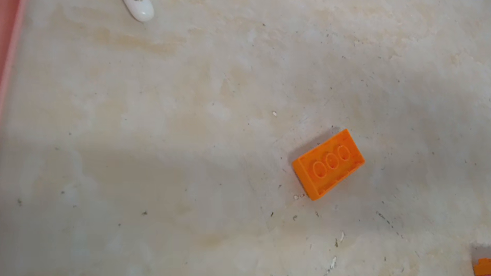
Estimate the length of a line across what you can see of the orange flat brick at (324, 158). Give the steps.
Actual span ≈ 3.3 cm
Edges: (316, 145), (340, 182)
Apparent span = √((340 - 316)² + (182 - 145)²) = 44 px
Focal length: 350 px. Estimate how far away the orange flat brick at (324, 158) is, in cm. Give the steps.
Distance from the camera = focal length · actual span / apparent span = 350 · 3.3 / 44 = 26.2 cm
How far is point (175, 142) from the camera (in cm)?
22.2
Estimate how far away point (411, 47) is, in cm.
43.5
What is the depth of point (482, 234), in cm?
36.9
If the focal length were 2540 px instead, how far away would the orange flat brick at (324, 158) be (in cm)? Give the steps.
Distance from the camera = focal length · actual span / apparent span = 2540 · 3.3 / 44 = 190.5 cm
